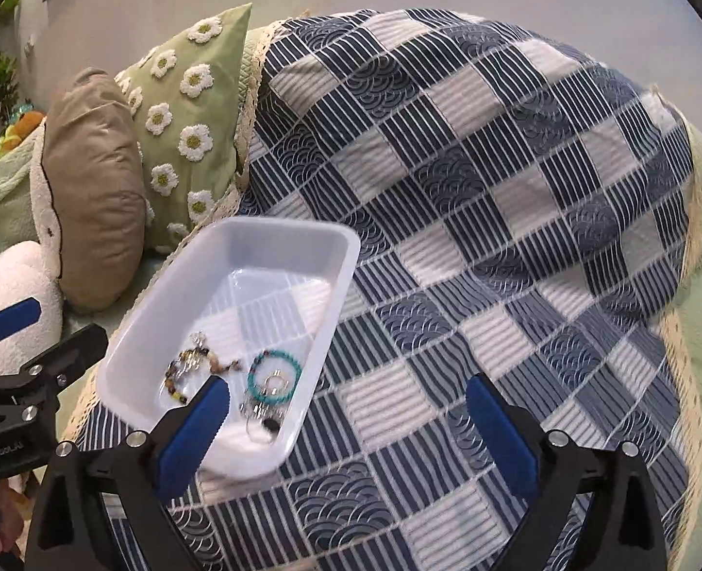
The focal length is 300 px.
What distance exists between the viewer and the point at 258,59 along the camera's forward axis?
0.322 m

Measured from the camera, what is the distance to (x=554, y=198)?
30.3 cm

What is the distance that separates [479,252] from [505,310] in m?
0.084

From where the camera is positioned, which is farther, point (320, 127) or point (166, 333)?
point (320, 127)

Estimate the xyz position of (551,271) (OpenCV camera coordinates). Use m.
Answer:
(0.271, -0.020, 0.340)

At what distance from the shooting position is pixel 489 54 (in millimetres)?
251

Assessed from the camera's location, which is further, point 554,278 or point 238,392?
point 554,278

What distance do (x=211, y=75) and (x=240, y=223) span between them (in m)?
0.207

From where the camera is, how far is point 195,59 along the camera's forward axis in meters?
0.264

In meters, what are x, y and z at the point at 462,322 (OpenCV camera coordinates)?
(0.130, 0.042, 0.331)

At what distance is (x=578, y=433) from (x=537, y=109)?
0.368m

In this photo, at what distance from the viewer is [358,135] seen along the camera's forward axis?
0.346 metres

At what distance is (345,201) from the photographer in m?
0.396

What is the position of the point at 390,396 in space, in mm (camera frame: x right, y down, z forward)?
(38, 107, 273)

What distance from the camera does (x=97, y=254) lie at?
0.255 meters

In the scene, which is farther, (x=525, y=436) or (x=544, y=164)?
(x=544, y=164)

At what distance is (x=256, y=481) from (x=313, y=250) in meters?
0.267

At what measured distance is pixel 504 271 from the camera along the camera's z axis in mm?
365

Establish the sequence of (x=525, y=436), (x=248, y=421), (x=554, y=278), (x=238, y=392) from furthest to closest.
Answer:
(x=554, y=278), (x=238, y=392), (x=248, y=421), (x=525, y=436)

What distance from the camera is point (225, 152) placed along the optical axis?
353mm

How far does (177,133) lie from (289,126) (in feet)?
0.501

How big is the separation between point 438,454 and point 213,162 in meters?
0.417

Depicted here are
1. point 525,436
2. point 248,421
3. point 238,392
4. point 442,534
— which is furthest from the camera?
point 238,392
